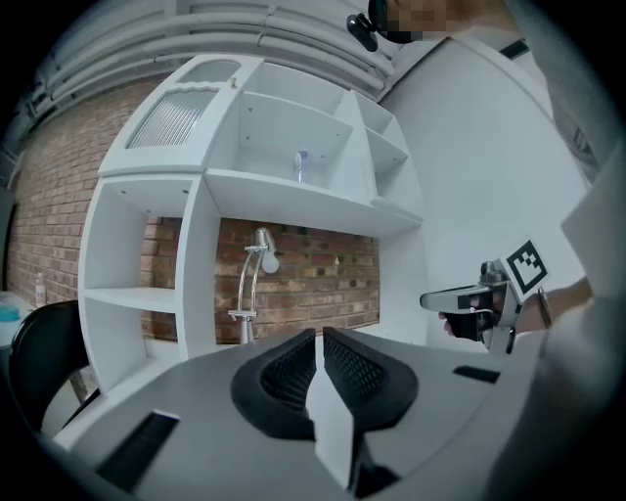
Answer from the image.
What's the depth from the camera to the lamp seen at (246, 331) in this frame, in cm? Around 23.5 cm.
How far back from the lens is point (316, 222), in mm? The camera is 511 mm from point (316, 222).
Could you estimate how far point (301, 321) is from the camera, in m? It's about 0.563 m away.
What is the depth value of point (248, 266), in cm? Approximately 51.5 cm.
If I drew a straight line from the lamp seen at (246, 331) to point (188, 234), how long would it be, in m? Approximately 0.199 m.
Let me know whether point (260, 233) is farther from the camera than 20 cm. Yes.
